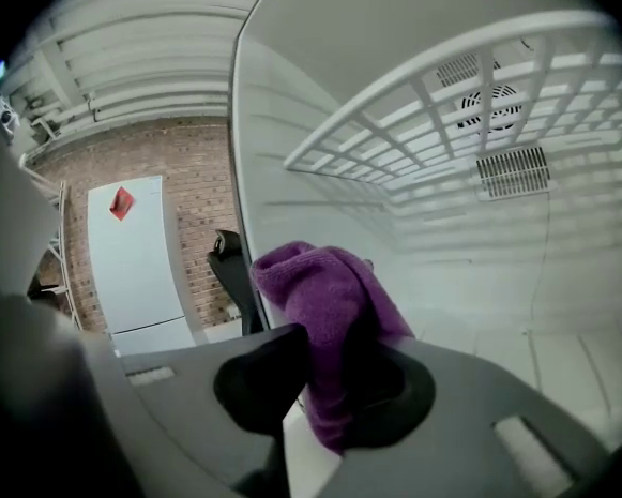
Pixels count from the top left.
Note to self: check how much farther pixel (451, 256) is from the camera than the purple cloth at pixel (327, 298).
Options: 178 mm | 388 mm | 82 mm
82 mm
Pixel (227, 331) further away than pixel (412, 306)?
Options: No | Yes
Yes
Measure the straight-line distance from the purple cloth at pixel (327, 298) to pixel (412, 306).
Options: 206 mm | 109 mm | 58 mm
206 mm
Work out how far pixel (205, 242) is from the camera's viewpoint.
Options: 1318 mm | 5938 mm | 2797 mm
1318 mm
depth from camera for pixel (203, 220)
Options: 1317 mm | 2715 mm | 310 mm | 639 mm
1317 mm
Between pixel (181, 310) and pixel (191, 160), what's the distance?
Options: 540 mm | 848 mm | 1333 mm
1333 mm
